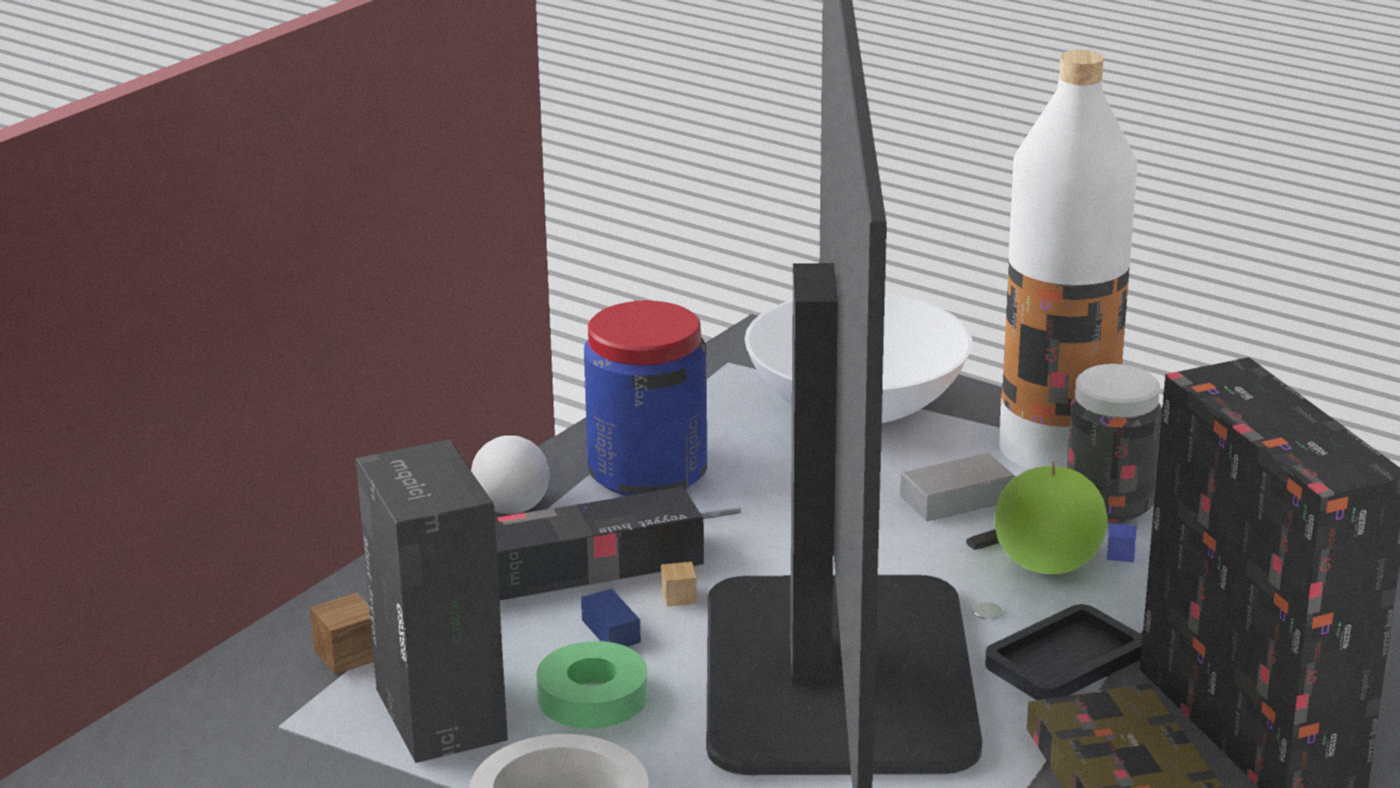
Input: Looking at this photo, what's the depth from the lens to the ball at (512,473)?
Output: I'd estimate 1.7 m.
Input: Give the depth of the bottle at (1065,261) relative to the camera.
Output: Roughly 1.7 m.
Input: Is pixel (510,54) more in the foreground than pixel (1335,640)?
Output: No.
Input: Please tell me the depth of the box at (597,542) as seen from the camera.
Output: About 1.6 m from the camera.
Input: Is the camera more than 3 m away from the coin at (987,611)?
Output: No.
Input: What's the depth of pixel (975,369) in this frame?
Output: I'd estimate 3.6 m.
